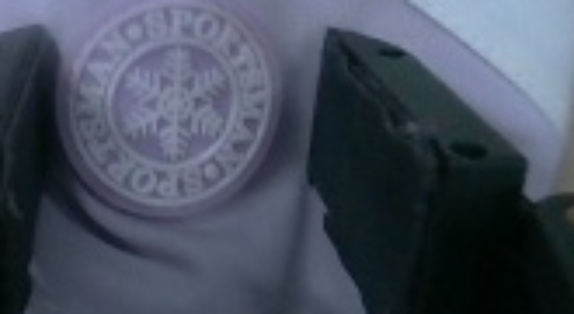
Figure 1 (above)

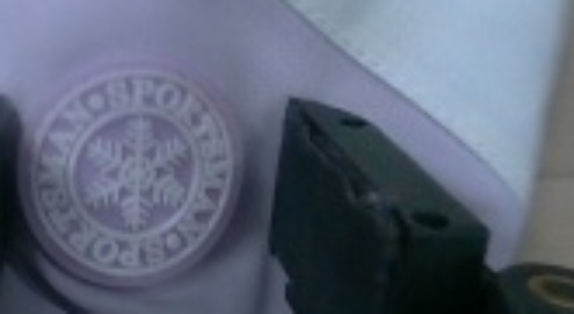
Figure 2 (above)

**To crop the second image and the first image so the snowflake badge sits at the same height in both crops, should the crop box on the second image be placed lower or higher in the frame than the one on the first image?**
Lower.

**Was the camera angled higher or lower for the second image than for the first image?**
Higher.

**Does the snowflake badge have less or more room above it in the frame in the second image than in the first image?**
More.

